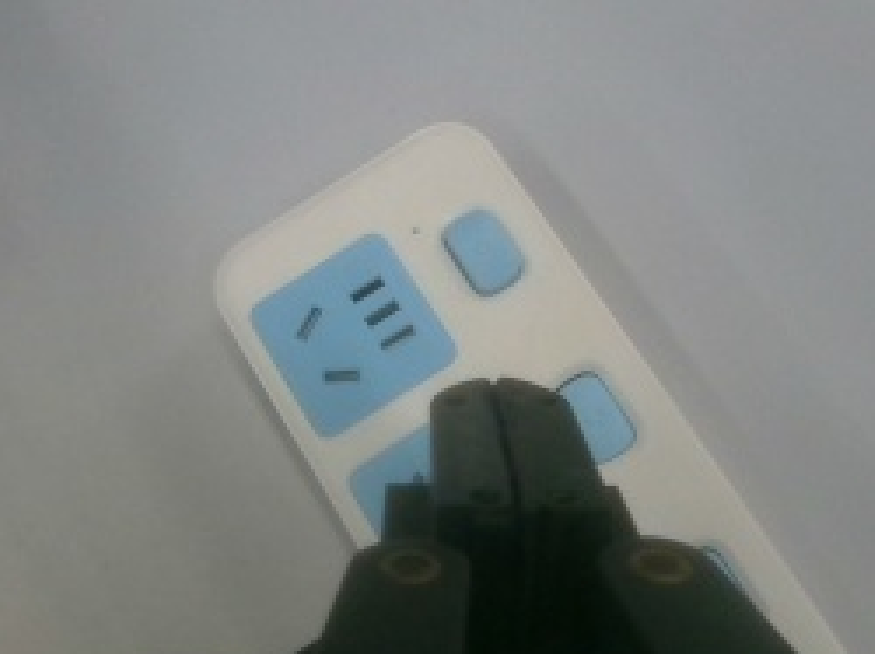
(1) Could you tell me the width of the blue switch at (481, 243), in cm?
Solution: 1.3 cm
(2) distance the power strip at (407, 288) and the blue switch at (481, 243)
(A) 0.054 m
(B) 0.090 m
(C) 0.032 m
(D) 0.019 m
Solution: D
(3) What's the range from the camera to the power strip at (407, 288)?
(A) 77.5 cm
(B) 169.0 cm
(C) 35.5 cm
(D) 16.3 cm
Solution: D
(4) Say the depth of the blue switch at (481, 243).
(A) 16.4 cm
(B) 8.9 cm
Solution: A
